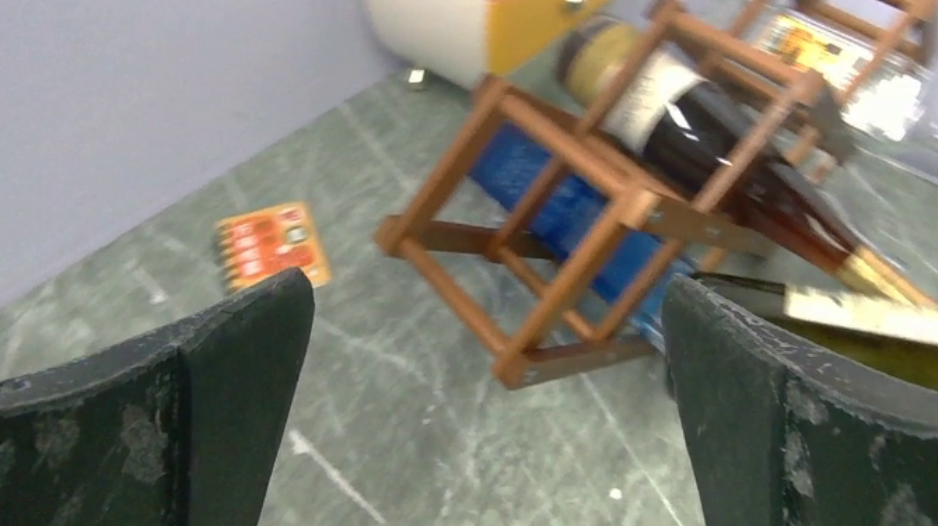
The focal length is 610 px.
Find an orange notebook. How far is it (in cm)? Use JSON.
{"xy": [269, 241], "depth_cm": 54.6}
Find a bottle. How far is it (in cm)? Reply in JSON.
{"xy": [678, 122], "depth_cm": 43.1}
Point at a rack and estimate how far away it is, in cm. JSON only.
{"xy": [648, 209], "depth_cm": 28.4}
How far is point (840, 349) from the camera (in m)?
0.275
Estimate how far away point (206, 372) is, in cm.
9.8
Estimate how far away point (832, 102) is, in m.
0.381
